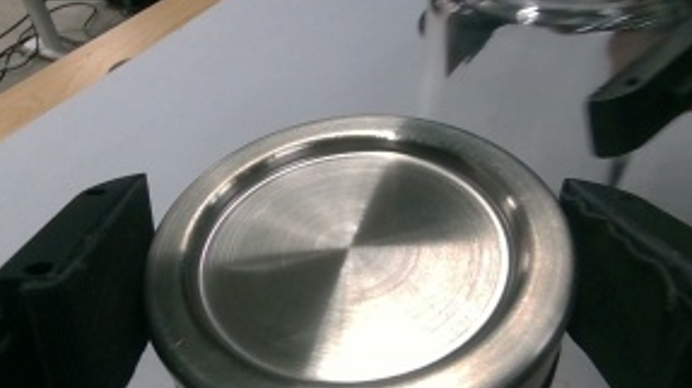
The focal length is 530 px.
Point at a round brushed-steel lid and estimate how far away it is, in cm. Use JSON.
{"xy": [360, 263], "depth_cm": 9.2}
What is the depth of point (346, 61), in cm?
44.5
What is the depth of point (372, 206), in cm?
10.1
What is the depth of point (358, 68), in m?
0.436
